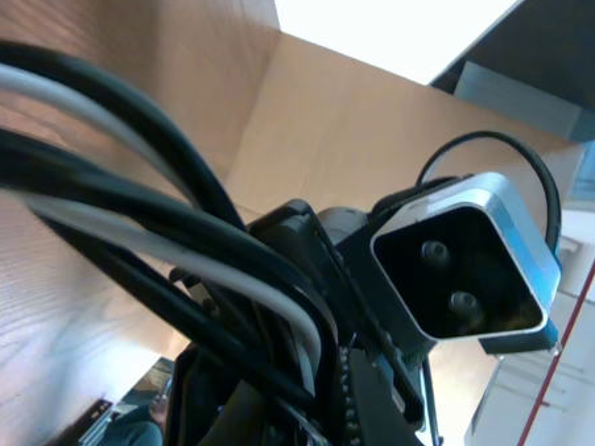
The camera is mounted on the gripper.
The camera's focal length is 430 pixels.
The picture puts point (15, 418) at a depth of forty-three centimetres.
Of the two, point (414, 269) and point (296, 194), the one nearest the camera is point (414, 269).
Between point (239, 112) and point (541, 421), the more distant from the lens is point (541, 421).
